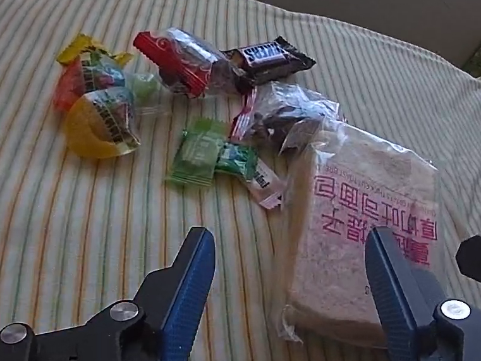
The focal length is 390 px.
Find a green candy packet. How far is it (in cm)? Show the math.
Location: (196, 159)
Edge pixels: (179, 146), (218, 159)
Size in the image = √((218 − 179)² + (159 − 146)²) = 41 px
True size ≈ 2.3 cm
Depth = focal length × true size ÷ size in the image = 390 × 2.3 ÷ 41 = 21.9 cm
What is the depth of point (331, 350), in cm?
16.9
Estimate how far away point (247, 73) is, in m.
0.268
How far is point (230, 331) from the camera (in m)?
0.156
